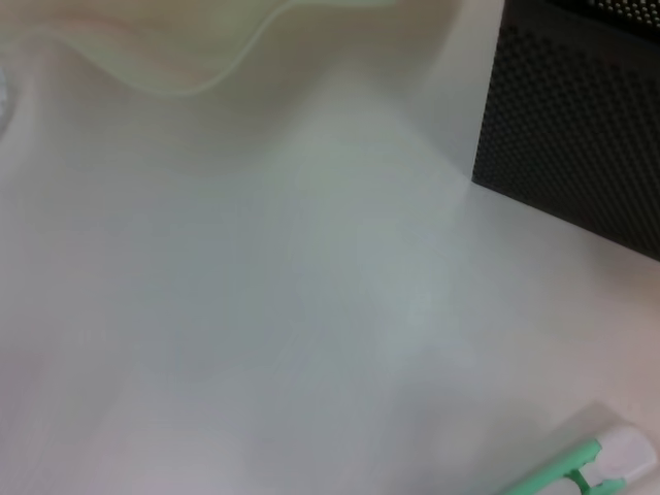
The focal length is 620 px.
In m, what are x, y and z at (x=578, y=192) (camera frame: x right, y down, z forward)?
(0.068, -0.016, 0.178)

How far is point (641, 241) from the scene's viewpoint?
0.192 meters

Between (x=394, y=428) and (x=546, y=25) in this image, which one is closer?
(x=546, y=25)

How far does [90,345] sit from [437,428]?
0.125 m

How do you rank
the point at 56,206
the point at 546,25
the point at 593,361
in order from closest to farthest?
the point at 546,25
the point at 593,361
the point at 56,206

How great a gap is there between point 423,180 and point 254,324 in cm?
7.7

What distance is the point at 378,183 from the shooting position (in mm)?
219

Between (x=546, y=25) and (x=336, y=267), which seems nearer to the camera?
(x=546, y=25)

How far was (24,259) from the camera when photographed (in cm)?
23.7

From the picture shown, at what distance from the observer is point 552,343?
0.657ft

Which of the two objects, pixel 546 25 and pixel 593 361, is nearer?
pixel 546 25

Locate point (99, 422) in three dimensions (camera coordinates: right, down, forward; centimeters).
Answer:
(-8.3, 6.0, 21.9)

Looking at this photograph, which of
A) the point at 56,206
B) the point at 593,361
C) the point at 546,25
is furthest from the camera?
the point at 56,206

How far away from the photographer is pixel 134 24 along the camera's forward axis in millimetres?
245

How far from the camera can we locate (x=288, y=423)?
0.685 feet

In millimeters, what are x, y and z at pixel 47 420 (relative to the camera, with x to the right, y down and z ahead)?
(-102, 61, 223)

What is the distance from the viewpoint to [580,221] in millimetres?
200

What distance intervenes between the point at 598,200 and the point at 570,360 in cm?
5.3

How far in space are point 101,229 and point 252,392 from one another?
0.084 m

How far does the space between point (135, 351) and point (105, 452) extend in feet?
0.116

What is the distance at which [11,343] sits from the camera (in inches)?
9.11

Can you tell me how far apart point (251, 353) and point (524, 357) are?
0.091 meters

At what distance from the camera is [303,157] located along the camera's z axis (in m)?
0.226
